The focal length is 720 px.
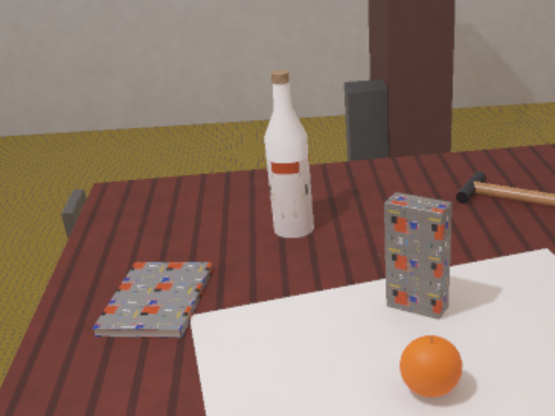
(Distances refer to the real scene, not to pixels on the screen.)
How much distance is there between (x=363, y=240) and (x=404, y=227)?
289 millimetres

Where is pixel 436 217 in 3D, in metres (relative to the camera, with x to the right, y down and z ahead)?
(0.223, 0.012, 1.004)

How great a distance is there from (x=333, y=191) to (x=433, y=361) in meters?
0.69

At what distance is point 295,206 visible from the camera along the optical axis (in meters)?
1.33

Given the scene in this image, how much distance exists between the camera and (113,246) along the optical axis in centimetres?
139.4

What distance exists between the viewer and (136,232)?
1437 millimetres

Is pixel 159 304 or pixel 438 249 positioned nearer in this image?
pixel 438 249

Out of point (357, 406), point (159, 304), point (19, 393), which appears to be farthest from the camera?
point (159, 304)

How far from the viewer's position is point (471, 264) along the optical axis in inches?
47.72

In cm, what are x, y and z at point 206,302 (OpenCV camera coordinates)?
(-11.5, 15.4, 118.5)

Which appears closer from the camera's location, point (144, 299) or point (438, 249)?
point (438, 249)

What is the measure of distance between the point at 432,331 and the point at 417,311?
0.163 ft

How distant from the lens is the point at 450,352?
0.89 meters

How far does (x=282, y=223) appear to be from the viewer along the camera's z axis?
1.35 m

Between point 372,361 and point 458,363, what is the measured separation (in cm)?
14.5

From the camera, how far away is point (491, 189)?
1426 millimetres

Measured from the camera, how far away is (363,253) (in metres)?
1.28
